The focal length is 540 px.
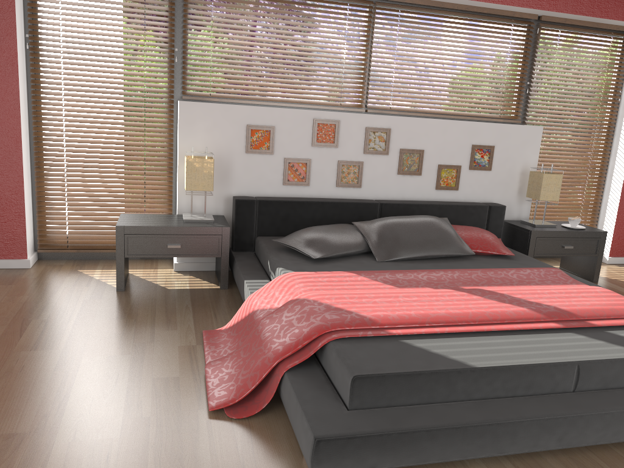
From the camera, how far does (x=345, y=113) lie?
3981 millimetres

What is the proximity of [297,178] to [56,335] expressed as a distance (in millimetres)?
1965

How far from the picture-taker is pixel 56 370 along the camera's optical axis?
2.37 m

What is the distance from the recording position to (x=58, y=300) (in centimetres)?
318

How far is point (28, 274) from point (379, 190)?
256 centimetres

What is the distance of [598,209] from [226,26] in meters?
3.78

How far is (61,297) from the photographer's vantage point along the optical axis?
3247 mm

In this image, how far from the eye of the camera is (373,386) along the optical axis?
1.86m

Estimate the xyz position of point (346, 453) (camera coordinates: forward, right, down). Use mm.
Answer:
(1710, 109, 695)

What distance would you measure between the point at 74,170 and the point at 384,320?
269 centimetres

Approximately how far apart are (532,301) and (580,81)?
2983mm

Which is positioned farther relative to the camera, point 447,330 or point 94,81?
point 94,81

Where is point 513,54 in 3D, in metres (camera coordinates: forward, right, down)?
(4.58, 1.71, -1.52)

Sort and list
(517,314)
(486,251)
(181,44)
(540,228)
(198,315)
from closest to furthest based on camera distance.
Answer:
(517,314) < (198,315) < (486,251) < (181,44) < (540,228)

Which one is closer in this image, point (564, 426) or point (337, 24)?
point (564, 426)

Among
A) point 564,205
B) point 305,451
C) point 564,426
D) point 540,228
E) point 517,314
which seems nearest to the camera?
point 305,451

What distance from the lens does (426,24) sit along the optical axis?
4268 mm

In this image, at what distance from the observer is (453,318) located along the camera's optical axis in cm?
233

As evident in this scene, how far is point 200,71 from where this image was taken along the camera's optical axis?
3.98 m

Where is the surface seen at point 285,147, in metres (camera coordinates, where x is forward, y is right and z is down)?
(3.92, -0.19, -0.63)

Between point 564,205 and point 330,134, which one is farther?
point 564,205

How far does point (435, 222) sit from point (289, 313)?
158cm

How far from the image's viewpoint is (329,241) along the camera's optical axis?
334 centimetres
